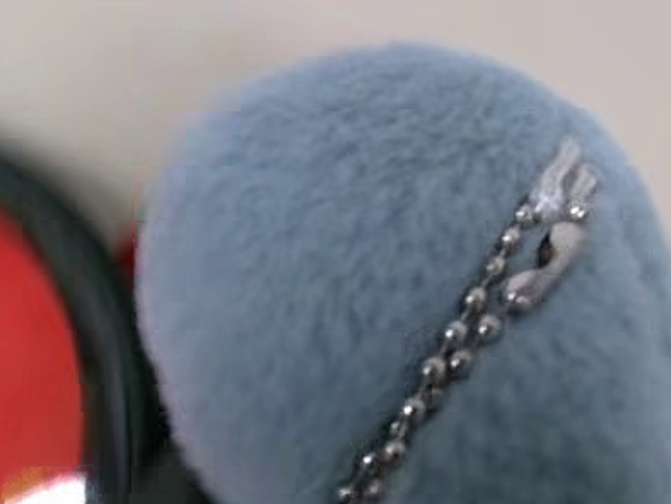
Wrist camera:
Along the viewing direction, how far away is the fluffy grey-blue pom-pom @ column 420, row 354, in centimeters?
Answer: 5.7cm or so.
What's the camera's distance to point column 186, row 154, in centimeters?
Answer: Maybe 8.0cm.
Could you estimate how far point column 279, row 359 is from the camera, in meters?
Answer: It's 0.060m away.
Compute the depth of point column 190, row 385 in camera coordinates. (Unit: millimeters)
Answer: About 64mm from the camera.
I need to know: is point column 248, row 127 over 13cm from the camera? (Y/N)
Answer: N
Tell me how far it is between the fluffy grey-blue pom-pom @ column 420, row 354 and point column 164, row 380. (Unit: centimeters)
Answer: Roughly 2.7cm in a straight line.
